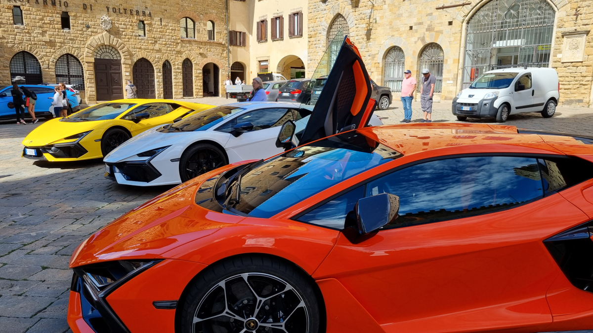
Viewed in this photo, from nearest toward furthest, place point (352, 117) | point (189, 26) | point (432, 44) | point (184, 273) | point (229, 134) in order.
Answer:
point (184, 273) < point (352, 117) < point (229, 134) < point (432, 44) < point (189, 26)

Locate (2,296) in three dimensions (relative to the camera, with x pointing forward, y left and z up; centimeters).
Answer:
(320, 218, -97)

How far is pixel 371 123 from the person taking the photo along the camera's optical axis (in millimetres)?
7336

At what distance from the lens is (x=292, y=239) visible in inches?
84.2

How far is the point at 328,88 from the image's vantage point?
4.02 metres

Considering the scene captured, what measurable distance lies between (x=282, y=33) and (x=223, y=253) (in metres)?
32.3

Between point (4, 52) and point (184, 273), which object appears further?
point (4, 52)

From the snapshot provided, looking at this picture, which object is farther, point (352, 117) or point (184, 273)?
point (352, 117)

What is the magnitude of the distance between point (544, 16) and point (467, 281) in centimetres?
2137

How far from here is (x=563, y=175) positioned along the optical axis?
7.64 ft

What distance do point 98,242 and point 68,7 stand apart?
29862mm

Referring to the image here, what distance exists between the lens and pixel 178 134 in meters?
6.29

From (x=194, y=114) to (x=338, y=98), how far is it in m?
3.96

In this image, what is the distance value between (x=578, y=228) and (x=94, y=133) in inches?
317

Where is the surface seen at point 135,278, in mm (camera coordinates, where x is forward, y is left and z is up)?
(2113, 789, -553)

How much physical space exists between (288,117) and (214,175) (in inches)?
138

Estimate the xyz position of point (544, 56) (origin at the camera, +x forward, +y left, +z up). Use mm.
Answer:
(19672, -11316, 5032)

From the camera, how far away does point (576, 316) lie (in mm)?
2119

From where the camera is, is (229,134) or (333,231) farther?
(229,134)

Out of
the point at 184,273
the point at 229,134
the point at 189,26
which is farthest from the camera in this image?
the point at 189,26

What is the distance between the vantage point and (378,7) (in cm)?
2562

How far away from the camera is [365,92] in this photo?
4227 millimetres

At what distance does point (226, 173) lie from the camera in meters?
3.51
